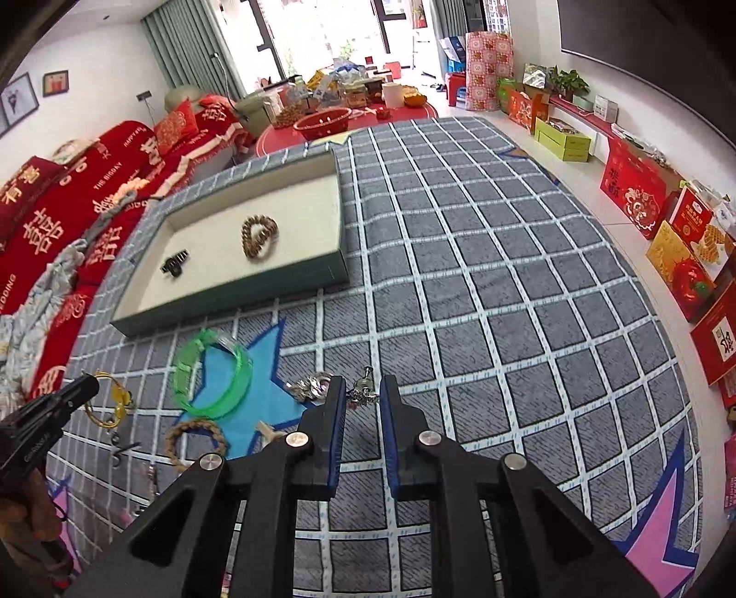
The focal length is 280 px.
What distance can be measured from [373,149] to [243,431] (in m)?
0.401

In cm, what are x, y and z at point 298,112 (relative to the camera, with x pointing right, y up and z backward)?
(-26.3, 85.6, -95.9)

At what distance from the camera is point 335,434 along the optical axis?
0.256ft

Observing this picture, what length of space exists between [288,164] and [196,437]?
1.099ft

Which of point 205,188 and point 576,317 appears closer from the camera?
point 576,317

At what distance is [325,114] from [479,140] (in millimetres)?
641

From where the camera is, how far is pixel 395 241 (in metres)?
0.244

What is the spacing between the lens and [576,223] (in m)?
0.212

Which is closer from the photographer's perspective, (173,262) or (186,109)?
(173,262)

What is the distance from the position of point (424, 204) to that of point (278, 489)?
0.279 m

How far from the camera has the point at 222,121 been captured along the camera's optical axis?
1593mm

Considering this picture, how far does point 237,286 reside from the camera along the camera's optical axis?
8.52 inches

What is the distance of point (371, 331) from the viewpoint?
0.200m

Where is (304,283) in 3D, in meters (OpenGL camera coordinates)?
(-0.045, 0.025, -0.225)

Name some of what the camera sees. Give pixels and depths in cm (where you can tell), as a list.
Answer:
- silver heart earring [364,391]: 15.4 cm
- green bangle [216,382]

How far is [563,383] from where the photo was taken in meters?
0.146

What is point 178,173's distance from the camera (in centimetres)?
116.3

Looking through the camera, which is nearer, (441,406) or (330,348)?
(441,406)
